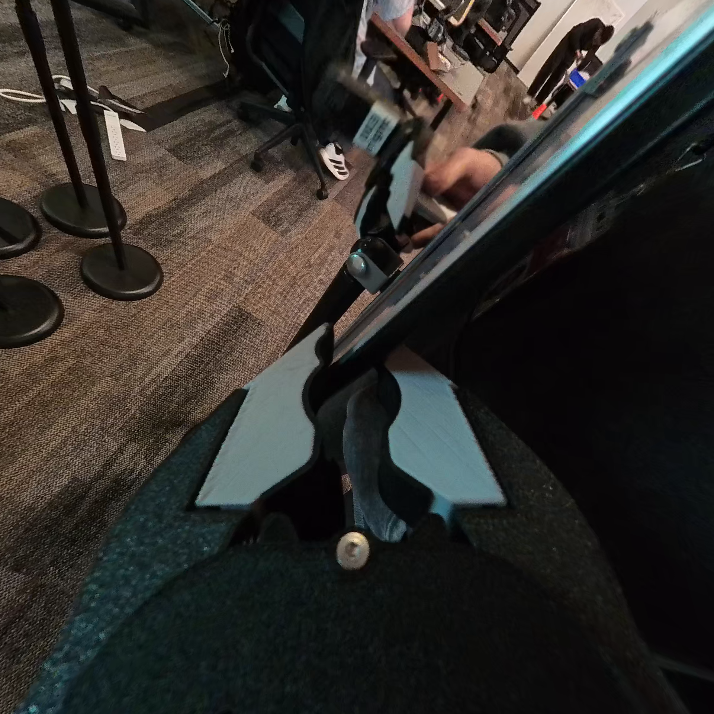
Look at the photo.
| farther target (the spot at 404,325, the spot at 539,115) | The spot at 539,115 |
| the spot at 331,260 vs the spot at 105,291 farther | The spot at 331,260 |
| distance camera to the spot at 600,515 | 16.0 cm |
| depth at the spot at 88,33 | 150.6 cm |
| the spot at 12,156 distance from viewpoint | 112.1 cm |
